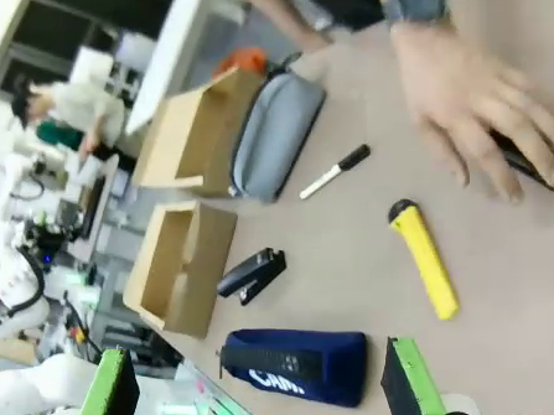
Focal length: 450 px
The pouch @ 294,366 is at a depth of 43.3 cm.
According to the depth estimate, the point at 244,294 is 71.3 cm from the camera.
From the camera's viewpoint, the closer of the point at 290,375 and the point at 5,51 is the point at 290,375.
